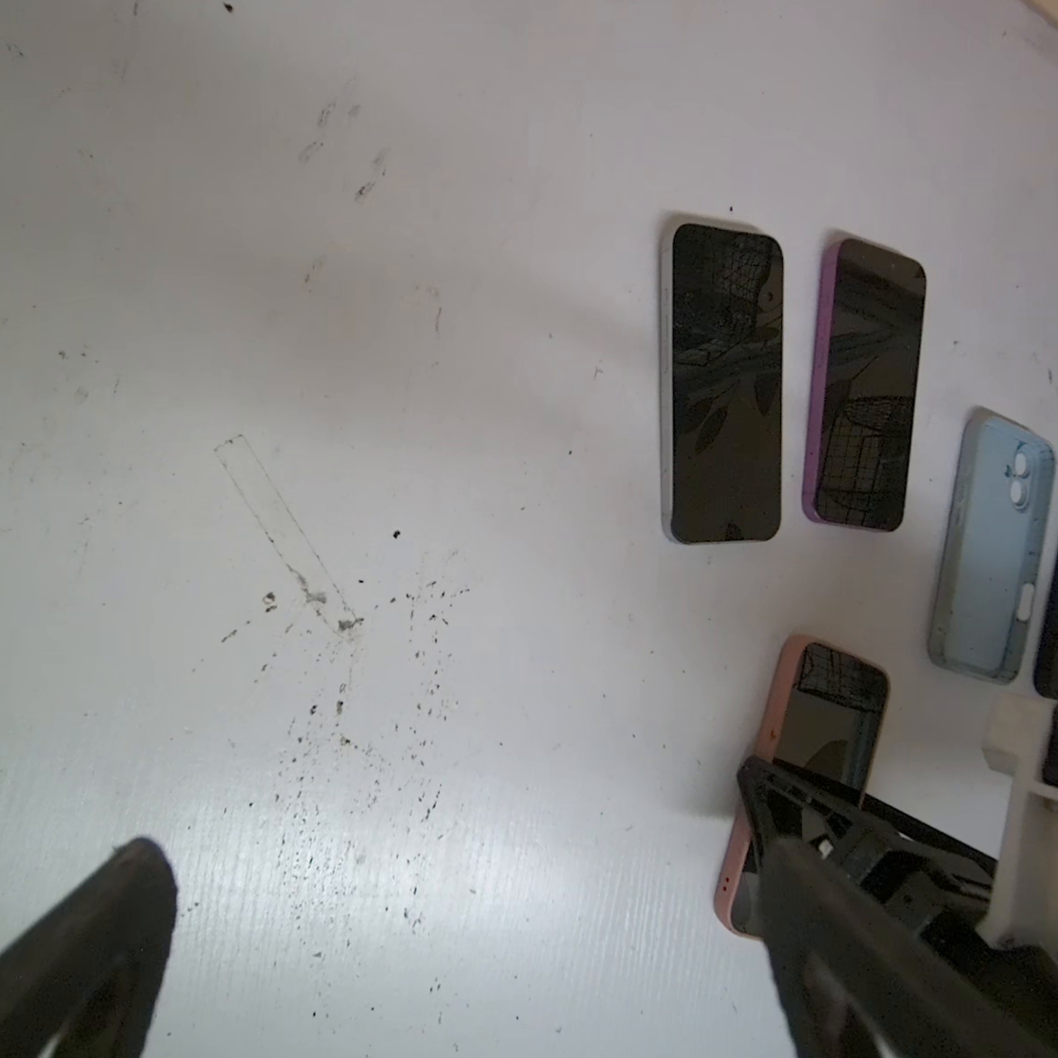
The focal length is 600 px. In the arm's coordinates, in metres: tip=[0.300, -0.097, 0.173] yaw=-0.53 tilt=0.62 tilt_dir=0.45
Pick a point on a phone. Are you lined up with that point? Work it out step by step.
Phone: pixel (875, 283)
Spot straight below the gripper: (316, 683)
Offset right in the image ≈ 0.302 m
Offset up in the image ≈ 0.191 m
Image right, in the arm's axes = (cos(yaw), sin(yaw)) = (cos(-0.53), sin(-0.53)) = (0.863, -0.506)
Image up, in the arm's axes = (-sin(yaw), cos(yaw)) = (0.506, 0.863)
Move = offset right · image right + offset up · image up = 0.302 · (0.863, -0.506) + 0.191 · (0.506, 0.863) = (0.357, 0.012) m
New position = tip + move = (0.300, -0.097) + (0.357, 0.012) = (0.657, -0.085) m
Length of the move = √(0.357² + 0.012²) = 0.357 m
Lined up (within 0.02 m)? 0.357 ≥ 0.02, so no
